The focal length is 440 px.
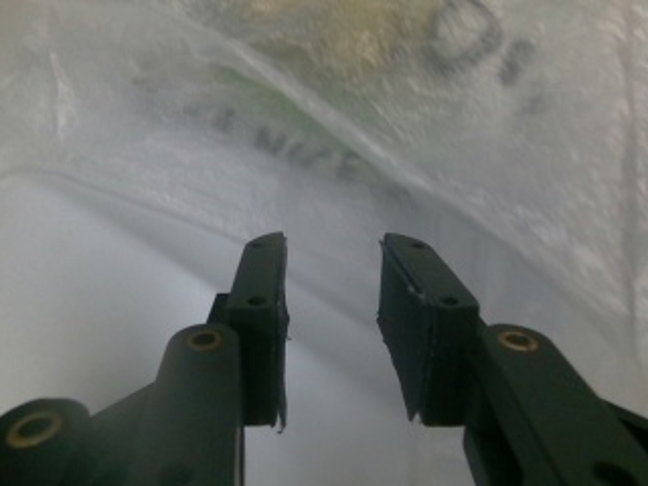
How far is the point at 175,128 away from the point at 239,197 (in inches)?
2.04

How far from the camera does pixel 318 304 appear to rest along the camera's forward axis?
162 millimetres

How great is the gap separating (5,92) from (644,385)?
1.029ft

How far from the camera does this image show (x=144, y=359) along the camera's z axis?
0.499 ft

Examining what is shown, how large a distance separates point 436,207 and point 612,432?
130 millimetres

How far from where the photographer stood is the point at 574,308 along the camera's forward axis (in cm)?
16.8

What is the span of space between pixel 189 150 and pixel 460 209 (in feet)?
0.396

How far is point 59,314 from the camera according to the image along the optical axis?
6.31 inches

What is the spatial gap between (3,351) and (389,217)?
0.513 ft

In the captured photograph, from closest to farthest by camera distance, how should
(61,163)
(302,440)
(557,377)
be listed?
(557,377) < (302,440) < (61,163)

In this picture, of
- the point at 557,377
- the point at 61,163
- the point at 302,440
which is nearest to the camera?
the point at 557,377

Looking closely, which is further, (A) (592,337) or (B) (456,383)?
(A) (592,337)

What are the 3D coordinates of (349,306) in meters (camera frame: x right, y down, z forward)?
(0.009, 0.023, 0.162)

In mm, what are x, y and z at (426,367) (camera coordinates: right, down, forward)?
(16, 20, 72)

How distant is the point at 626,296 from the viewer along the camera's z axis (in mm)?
171

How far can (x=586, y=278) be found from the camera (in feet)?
0.566

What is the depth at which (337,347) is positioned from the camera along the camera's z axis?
0.154 meters

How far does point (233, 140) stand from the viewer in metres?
0.198

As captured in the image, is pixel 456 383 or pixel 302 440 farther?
pixel 302 440

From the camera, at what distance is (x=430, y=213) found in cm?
17.7

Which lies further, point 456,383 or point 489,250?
point 489,250

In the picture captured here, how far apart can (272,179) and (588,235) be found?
0.129m

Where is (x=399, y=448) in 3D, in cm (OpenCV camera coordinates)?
(2.3, 6.4, 13.9)
